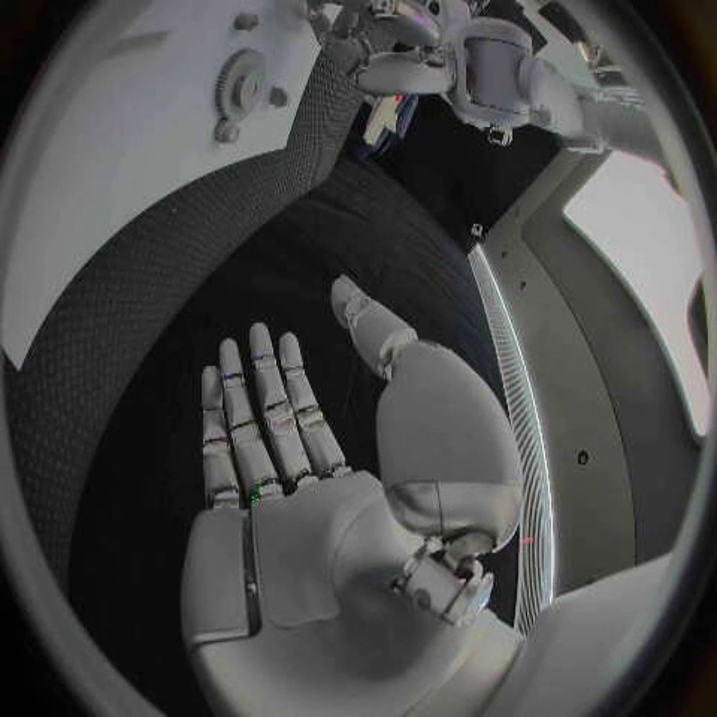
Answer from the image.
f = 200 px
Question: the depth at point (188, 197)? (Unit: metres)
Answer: The range from the camera to point (188, 197) is 0.141 m.

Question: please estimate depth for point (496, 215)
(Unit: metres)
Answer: In camera coordinates, point (496, 215) has a depth of 2.114 m.

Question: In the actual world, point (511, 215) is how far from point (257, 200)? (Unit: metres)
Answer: Measured in 3D, the distance from point (511, 215) to point (257, 200) is 3.103 m.

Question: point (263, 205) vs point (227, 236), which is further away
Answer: Between point (263, 205) and point (227, 236), the object deeper in the scene is point (263, 205).

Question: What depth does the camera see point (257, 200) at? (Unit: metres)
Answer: Point (257, 200) sits 0.283 m from the camera.

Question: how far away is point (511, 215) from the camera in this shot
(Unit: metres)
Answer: Point (511, 215) is at a depth of 1.936 m.

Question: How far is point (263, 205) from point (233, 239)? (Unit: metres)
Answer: The direct distance between point (263, 205) and point (233, 239) works out to 0.084 m.

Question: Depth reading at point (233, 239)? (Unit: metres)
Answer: Point (233, 239) lies at roughly 0.279 m from the camera.

